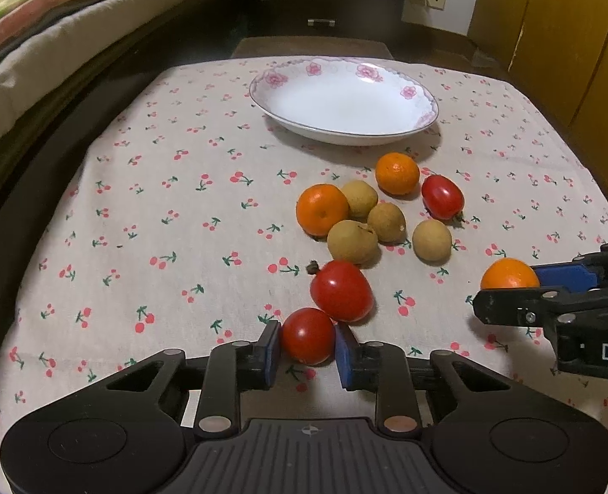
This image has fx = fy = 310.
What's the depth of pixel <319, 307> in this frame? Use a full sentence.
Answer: Pixel <319, 307> appears at a camera distance of 16.7 cm.
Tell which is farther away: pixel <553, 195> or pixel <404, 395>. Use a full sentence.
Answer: Checking pixel <553, 195> against pixel <404, 395>, the farther from the camera turns out to be pixel <553, 195>.
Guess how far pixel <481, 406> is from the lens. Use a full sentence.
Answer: Pixel <481, 406> appears at a camera distance of 5.9 cm.
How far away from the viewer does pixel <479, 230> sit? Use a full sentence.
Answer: Pixel <479, 230> appears at a camera distance of 22.0 cm.
